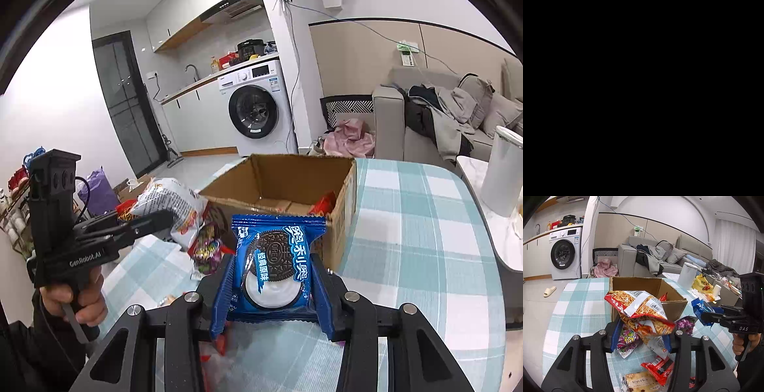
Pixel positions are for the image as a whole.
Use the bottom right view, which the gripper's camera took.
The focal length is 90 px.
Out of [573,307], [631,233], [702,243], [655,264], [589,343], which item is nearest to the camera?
[589,343]

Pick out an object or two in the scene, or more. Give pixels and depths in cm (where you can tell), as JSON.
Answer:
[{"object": "paper cup", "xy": [716, 290], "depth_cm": 103.7}, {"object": "red packet", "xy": [663, 297], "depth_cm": 41.0}, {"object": "biscuit pack", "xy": [639, 381]}, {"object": "red wrapper", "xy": [658, 369], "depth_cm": 19.7}, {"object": "open cardboard box", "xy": [673, 301]}, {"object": "white cylindrical container", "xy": [687, 274], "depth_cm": 95.4}]

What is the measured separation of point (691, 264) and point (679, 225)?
2542 mm

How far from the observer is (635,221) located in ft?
6.87

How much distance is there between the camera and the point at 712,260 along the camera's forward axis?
2272mm

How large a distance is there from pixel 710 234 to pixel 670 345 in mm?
4988

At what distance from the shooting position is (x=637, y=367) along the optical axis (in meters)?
0.21

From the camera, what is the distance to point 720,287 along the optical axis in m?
1.00

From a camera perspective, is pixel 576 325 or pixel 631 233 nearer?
pixel 576 325

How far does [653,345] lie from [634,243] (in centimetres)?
254.9

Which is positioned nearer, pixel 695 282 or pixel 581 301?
pixel 581 301

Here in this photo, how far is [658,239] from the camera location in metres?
2.56

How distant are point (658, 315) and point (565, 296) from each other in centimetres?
54.5

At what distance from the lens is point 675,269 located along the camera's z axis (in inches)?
81.42

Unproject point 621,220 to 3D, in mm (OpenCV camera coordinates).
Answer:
(-535, -1922, 1965)

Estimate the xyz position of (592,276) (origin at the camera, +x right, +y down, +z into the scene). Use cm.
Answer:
(-103.6, -29.5, 178.5)

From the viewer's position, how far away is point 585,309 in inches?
14.58

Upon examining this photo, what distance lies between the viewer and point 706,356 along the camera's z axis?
0.04 metres
